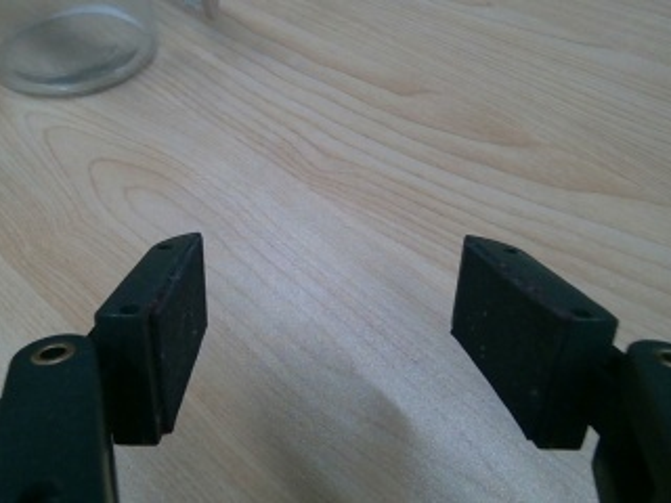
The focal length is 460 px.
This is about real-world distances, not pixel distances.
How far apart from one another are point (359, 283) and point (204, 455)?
0.07m

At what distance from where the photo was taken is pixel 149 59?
0.679ft

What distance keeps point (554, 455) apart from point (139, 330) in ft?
0.36

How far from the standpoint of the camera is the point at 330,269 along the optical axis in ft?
0.49

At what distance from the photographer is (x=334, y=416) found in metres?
0.12

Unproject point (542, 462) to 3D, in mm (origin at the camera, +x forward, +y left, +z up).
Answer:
(121, -52, -54)

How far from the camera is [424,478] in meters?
0.12

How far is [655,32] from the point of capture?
0.26 m

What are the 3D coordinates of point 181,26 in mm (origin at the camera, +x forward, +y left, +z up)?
(226, 79, 115)

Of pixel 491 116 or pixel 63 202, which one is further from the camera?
pixel 491 116

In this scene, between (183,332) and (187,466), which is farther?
(187,466)

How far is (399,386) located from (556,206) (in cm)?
9.6

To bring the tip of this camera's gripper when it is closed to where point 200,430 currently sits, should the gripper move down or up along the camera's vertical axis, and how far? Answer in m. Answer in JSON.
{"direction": "down", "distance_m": 0.040}

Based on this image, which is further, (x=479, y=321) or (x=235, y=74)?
(x=235, y=74)

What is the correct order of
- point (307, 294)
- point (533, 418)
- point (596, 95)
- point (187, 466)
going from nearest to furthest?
point (533, 418)
point (187, 466)
point (307, 294)
point (596, 95)

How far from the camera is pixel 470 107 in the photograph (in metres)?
0.21

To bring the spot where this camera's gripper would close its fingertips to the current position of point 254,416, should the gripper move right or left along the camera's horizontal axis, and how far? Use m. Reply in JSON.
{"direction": "left", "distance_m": 0.020}

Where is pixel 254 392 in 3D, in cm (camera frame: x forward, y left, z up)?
(12.3, 2.2, -3.9)

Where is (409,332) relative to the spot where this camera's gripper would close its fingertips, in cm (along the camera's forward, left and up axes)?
(2.6, -2.4, -1.8)

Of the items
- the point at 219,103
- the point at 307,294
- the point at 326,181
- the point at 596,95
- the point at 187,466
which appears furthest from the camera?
the point at 596,95

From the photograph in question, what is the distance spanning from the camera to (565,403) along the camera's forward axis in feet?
0.25

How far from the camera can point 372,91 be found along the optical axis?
0.680ft

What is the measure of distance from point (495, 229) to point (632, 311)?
0.157 feet

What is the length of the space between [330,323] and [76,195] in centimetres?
10.2

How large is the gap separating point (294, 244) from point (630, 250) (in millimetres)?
116

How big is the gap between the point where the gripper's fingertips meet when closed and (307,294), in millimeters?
31

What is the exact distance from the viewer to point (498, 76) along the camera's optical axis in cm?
22.3
